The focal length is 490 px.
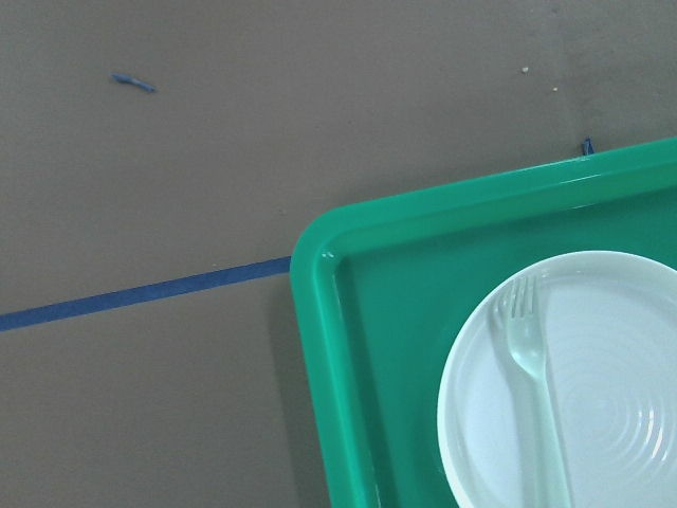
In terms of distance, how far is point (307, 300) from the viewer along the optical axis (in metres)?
0.269

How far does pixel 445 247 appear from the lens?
30.2 centimetres

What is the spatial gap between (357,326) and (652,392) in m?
0.177

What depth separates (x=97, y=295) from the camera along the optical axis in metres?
0.302

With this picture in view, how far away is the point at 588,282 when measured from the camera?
289 millimetres

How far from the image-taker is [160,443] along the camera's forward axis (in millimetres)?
292

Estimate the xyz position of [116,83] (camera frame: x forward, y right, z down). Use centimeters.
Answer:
(31.6, -14.3, -11.2)

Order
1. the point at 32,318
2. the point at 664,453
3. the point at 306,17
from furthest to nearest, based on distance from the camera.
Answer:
the point at 306,17
the point at 32,318
the point at 664,453

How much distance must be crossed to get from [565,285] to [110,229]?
27.8cm

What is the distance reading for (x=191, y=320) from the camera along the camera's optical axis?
0.300 metres

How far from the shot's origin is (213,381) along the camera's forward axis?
0.296m

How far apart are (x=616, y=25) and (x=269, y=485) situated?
1.197 feet

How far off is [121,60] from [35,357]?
19.4 cm

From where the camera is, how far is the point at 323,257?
0.908ft

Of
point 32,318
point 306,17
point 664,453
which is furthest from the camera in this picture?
point 306,17

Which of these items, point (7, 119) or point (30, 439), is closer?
point (30, 439)

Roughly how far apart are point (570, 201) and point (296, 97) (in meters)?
0.182

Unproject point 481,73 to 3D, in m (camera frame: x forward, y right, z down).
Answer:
(0.318, 0.093, -0.118)

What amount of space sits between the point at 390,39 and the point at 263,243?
157 mm

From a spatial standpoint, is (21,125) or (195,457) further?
(21,125)

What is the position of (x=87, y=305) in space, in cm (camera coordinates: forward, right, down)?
(30.1, -15.4, 3.0)

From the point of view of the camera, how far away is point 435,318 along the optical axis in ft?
0.977
